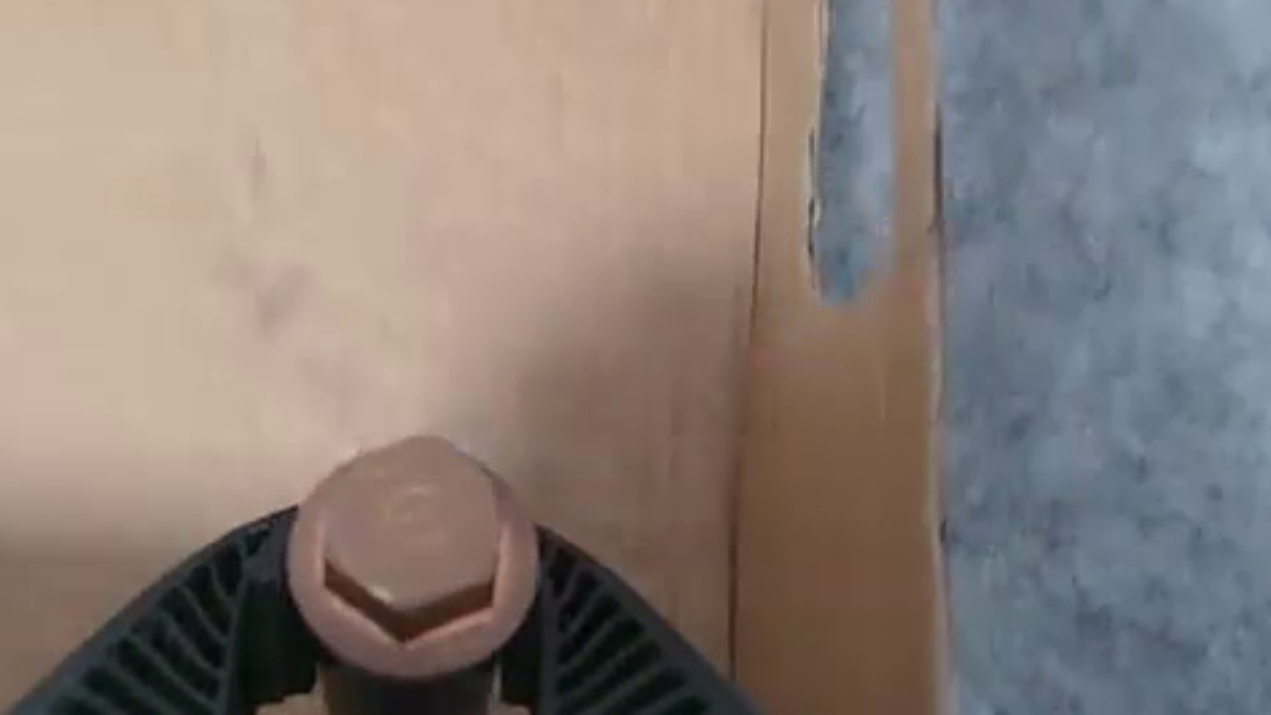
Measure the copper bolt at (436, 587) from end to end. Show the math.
Actual size ≈ 2.2 cm
Endpoints: (327, 478), (498, 649)
Apparent size = √((498 − 327)² + (649 − 478)²) = 242 px
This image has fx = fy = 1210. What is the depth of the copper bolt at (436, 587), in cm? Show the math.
Distance = focal length × actual size / apparent size = 1210 × 2.2 / 242 = 11.0 cm
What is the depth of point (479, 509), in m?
0.109
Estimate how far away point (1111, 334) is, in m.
0.176
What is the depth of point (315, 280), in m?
0.181
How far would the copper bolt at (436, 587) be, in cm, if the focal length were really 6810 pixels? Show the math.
Distance = focal length × actual size / apparent size = 6810 × 2.2 / 242 = 61.9 cm
